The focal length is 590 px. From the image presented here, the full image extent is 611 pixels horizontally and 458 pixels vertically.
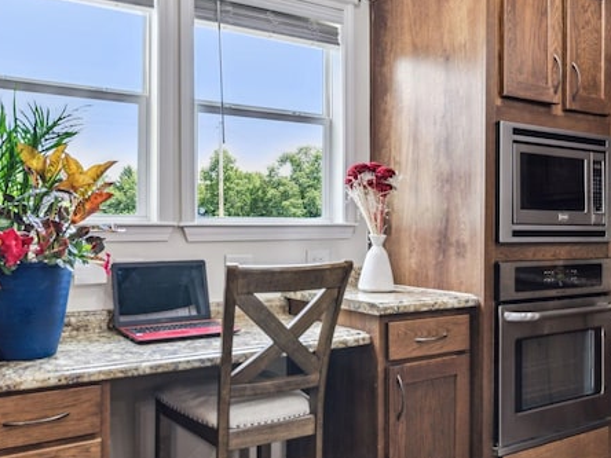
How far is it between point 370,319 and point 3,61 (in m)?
1.67

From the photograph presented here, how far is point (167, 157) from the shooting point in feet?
7.81

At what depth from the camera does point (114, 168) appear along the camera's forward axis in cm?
236

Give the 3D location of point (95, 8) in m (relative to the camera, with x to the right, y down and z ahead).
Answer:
(-0.84, -0.88, 2.32)

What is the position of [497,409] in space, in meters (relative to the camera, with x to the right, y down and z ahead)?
(0.76, 0.71, 2.36)

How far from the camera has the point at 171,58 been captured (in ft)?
7.85

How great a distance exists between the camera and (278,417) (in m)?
1.87

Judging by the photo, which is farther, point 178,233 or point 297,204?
point 297,204

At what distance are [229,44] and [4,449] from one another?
73.9 inches

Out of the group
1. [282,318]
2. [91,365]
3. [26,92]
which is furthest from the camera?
[282,318]

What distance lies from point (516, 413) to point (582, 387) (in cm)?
46

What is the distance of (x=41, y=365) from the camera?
1591 mm

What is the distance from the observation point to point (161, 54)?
2.37m

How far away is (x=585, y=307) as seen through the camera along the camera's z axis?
260 centimetres

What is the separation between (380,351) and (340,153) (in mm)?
1098

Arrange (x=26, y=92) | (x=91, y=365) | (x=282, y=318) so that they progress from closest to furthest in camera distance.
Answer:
(x=91, y=365)
(x=26, y=92)
(x=282, y=318)

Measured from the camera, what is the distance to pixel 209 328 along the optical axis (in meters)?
2.15

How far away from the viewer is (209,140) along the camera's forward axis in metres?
2.58

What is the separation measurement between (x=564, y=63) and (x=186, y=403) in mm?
2098

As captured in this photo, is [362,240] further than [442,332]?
Yes

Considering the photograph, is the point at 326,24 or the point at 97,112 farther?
the point at 326,24

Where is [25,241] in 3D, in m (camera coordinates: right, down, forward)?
(-0.76, 0.03, 1.55)

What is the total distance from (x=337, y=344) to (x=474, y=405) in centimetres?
70
